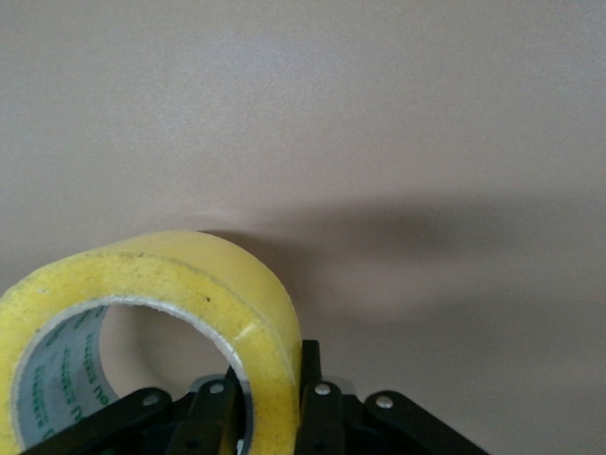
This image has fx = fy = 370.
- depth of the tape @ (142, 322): 0.21m
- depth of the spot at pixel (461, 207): 0.18m
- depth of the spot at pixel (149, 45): 0.18m
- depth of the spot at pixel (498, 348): 0.19m
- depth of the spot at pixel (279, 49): 0.18m
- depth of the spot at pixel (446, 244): 0.19m
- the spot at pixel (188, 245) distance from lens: 0.13m
